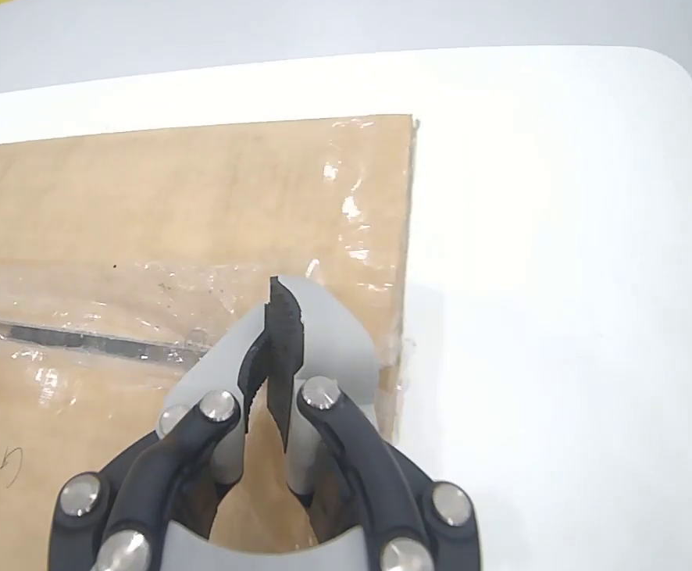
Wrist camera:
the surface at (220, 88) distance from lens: 17.2 in.
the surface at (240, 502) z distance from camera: 4.7 in.
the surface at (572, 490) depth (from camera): 10.0 in.
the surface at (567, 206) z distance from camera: 13.3 in.
